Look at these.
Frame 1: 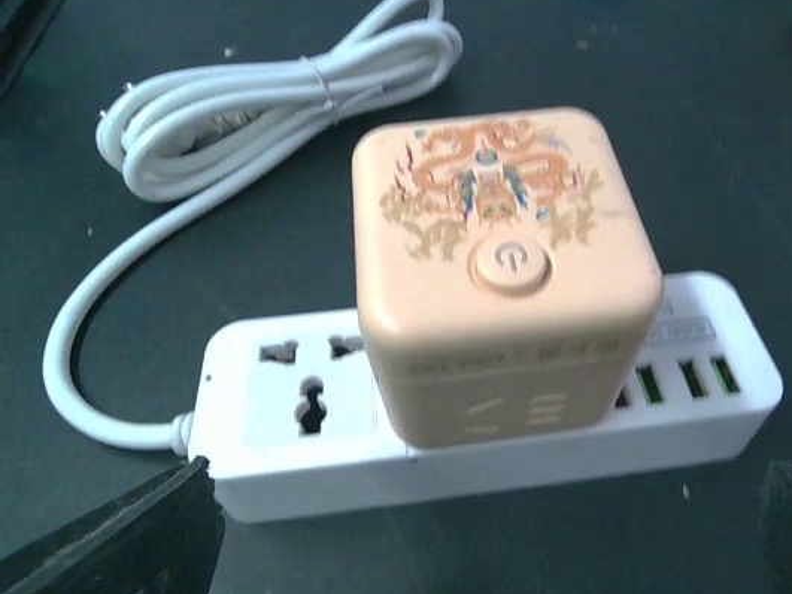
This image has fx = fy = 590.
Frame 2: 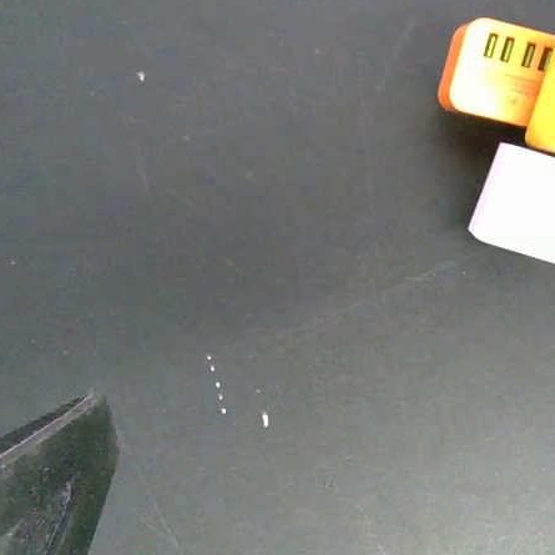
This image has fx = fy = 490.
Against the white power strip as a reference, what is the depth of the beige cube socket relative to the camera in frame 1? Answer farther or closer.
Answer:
closer
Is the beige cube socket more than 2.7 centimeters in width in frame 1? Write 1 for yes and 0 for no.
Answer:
1
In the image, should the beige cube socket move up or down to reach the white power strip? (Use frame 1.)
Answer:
down
